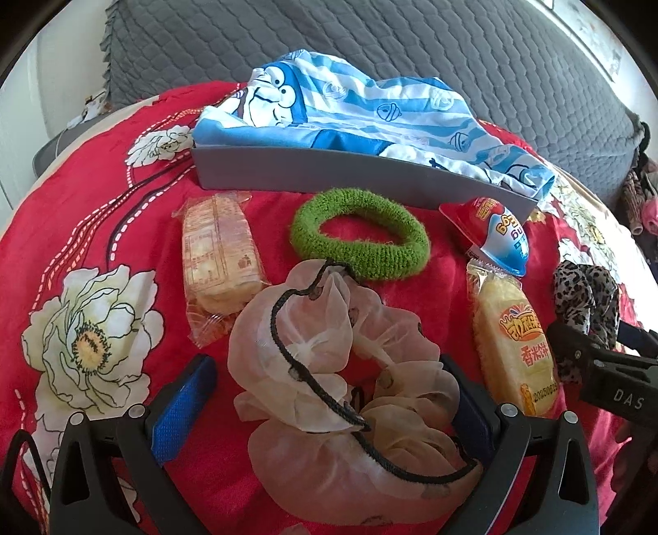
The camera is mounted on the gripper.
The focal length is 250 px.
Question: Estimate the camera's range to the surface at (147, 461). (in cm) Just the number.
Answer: 4.2

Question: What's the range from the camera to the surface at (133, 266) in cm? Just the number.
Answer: 13.4

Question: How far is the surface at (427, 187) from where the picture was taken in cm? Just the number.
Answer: 17.3

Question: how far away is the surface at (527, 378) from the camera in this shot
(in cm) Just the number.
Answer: 8.3

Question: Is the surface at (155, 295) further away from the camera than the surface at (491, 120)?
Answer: No.

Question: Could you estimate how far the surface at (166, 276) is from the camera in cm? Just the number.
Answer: 13.1

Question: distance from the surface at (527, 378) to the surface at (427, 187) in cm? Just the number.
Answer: 14.7

